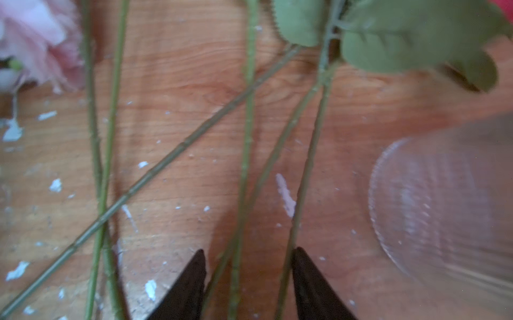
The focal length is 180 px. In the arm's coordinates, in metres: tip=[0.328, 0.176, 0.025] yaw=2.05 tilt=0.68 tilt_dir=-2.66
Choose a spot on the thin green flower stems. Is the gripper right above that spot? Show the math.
Thin green flower stems: at (247, 139)
Going straight down, the gripper lands at: (248, 249)
Error right in the image ≈ -0.001 m
Error up in the image ≈ 0.064 m
Image right, in the arm's axes = (cos(yaw), sin(yaw)) = (cos(2.05), sin(2.05)) = (-0.461, 0.887)
Image up, in the arm's axes = (-sin(yaw), cos(yaw)) = (-0.887, -0.461)
Move = error right × image right + error up × image up = -0.001 × (-0.461, 0.887) + 0.064 × (-0.887, -0.461) = (-0.056, -0.030) m
Target = tip + move = (0.328, 0.176) + (-0.056, -0.030) = (0.272, 0.146) m
Length of the move = √((-0.056)² + (-0.030)²) = 0.064 m
Lined up (within 0.02 m)? 0.064 ≥ 0.02, so no
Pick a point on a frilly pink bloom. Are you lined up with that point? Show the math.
Frilly pink bloom: at (41, 41)
Going straight down, the gripper lands at: (248, 249)
Error right in the image ≈ -0.109 m
Error up in the image ≈ 0.103 m
Image right, in the arm's axes = (cos(yaw), sin(yaw)) = (cos(2.05), sin(2.05)) = (-0.461, 0.887)
Image up, in the arm's axes = (-sin(yaw), cos(yaw)) = (-0.887, -0.461)
Move = error right × image right + error up × image up = -0.109 × (-0.461, 0.887) + 0.103 × (-0.887, -0.461) = (-0.041, -0.144) m
Target = tip + move = (0.328, 0.176) + (-0.041, -0.144) = (0.287, 0.032) m
Length of the move = √((-0.041)² + (-0.144)²) = 0.150 m
Lined up (within 0.02 m)? 0.150 ≥ 0.02, so no
